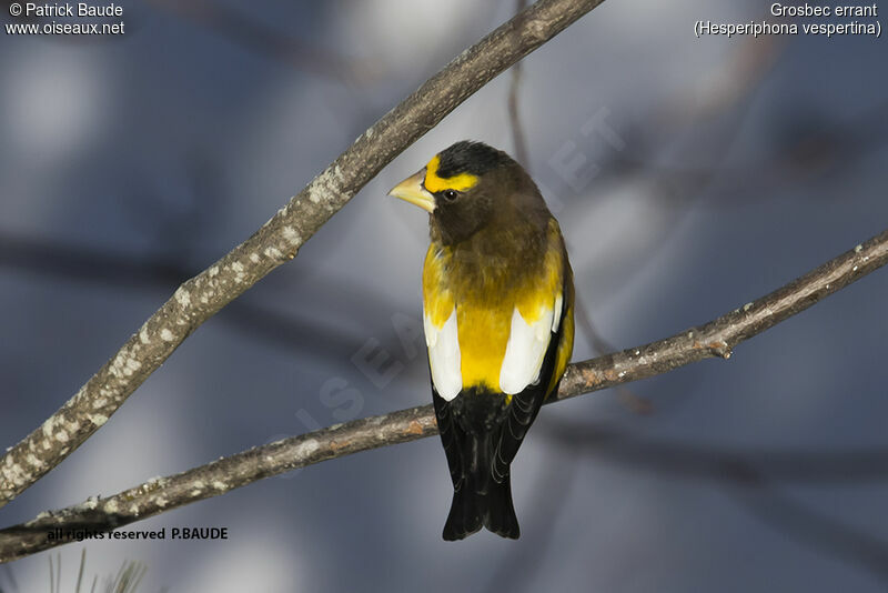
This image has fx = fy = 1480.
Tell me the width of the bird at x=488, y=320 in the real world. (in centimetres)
Approximately 6.2 cm.
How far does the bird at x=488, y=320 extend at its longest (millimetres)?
Estimated 165 mm.
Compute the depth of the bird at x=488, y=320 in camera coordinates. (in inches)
The camera is 24.5 in from the bird at x=488, y=320.
